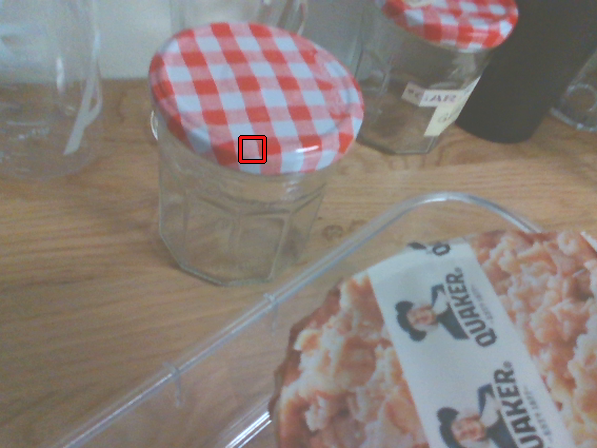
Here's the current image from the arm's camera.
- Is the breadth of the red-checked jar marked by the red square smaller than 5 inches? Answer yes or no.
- yes
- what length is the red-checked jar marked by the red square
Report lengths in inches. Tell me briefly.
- Around 4.6 inches, longest side.
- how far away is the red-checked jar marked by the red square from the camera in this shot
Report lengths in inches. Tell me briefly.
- 9.2 inches.
